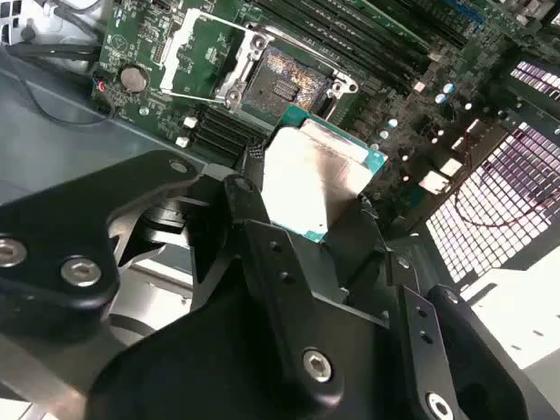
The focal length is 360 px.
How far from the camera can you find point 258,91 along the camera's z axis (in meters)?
0.29

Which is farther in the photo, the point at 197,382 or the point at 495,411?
the point at 495,411

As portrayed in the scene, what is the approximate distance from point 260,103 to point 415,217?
0.18 metres

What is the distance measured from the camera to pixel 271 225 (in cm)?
9.3

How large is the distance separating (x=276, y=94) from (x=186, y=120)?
0.08m

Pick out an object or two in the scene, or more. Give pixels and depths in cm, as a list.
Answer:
- cpu [313,177]: 14.6 cm

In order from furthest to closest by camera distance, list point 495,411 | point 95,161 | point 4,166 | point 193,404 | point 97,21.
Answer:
point 97,21 > point 95,161 > point 4,166 > point 495,411 > point 193,404

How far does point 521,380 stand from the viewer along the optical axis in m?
0.09

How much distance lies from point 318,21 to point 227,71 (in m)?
0.08

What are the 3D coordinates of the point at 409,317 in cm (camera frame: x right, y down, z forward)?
(3.2, 2.6, 8.8)

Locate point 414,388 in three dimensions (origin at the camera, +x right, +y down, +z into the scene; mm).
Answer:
(26, 34, 68)

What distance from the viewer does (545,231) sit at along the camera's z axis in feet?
0.72

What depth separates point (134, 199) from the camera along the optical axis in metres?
0.08

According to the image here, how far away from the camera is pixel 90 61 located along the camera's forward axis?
30.0cm

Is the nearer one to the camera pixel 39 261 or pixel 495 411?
pixel 39 261

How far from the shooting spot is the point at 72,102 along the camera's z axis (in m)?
0.30

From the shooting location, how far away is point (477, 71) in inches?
11.16

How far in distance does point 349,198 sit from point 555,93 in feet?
0.60
